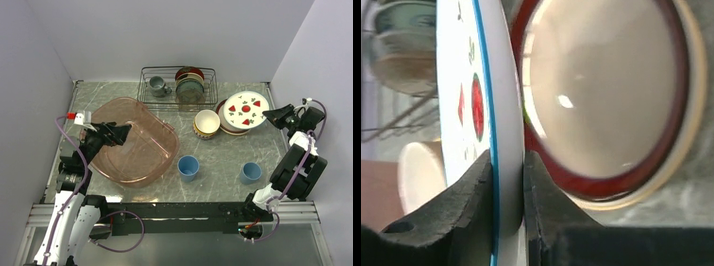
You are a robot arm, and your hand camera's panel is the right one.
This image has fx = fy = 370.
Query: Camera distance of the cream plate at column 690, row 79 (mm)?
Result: 232 millimetres
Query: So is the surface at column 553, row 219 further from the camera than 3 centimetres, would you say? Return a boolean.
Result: True
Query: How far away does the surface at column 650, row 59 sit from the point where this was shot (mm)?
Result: 261 millimetres
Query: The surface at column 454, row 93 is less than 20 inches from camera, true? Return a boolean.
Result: True
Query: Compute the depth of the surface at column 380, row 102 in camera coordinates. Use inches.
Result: 38.9 inches
